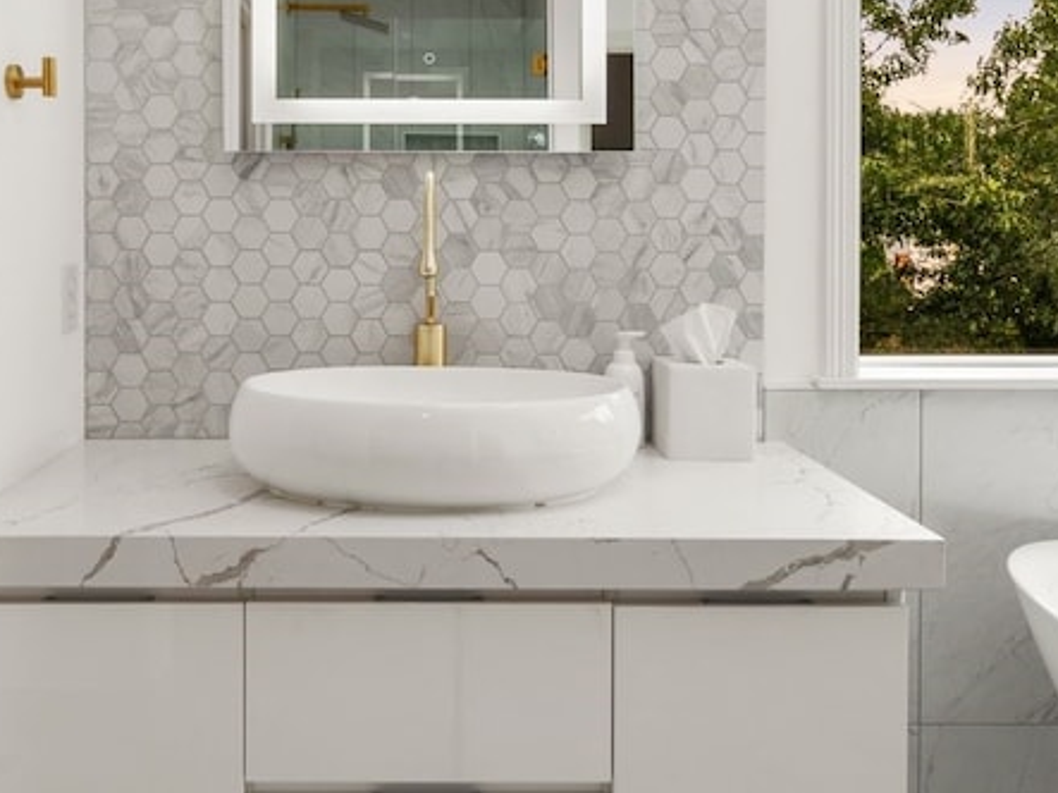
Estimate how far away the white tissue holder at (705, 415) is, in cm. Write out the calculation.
Endpoints: (651, 409), (760, 409)
Physical size ≈ 17.0 cm
Size in the image = 760 − 651 = 109 px
Focal length ≈ 1440 px
Distance = focal length × physical size ÷ size in the image = 1440 × 17.0 ÷ 109 = 224.6 cm
